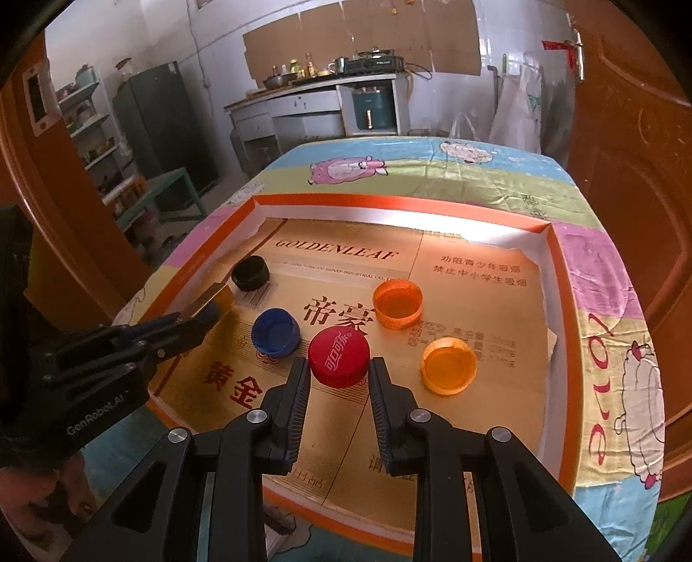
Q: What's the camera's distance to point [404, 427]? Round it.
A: around 8 cm
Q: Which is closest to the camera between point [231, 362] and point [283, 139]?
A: point [231, 362]
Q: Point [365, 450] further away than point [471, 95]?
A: no
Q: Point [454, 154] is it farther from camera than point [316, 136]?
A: no
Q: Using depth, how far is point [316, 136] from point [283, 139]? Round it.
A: around 25 cm
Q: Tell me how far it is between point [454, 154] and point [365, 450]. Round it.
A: around 41 cm
